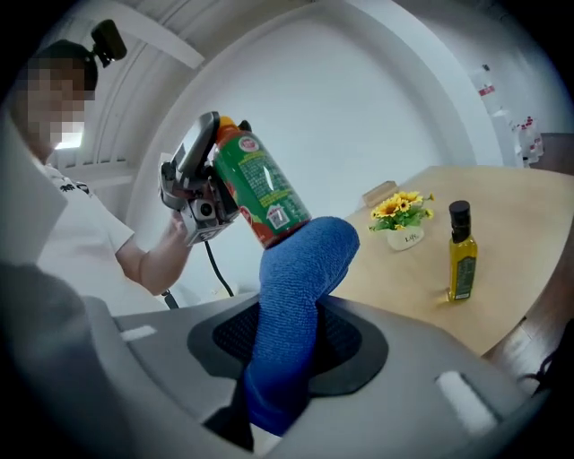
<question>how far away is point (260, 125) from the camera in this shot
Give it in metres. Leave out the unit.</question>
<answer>0.873</answer>
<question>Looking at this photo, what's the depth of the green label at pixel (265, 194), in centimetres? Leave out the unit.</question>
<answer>10.1</answer>
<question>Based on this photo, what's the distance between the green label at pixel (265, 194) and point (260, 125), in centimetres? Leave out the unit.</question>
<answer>109.2</answer>
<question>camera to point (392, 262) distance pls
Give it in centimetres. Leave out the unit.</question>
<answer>36.2</answer>
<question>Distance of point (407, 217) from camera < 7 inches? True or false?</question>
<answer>false</answer>
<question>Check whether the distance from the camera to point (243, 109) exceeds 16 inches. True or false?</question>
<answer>true</answer>
